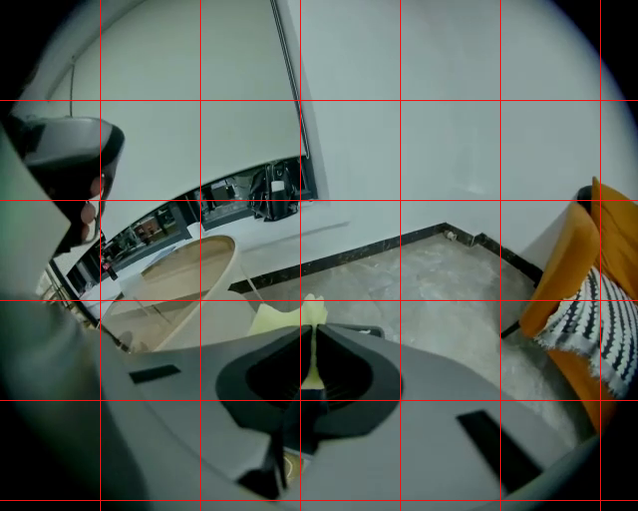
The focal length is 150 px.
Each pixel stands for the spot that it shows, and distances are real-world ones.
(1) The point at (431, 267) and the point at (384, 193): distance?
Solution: 20.3 in
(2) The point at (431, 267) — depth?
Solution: 30.0 in
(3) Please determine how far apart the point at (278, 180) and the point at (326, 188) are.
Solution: 9.4 in
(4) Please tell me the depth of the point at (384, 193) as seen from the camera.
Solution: 30.0 in
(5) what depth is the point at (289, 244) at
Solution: 31.2 in
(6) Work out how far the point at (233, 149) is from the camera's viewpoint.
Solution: 25.3 in
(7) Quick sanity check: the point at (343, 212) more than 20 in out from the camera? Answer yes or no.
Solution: yes
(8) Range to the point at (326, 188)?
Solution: 27.9 in
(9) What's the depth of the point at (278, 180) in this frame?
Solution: 27.0 in
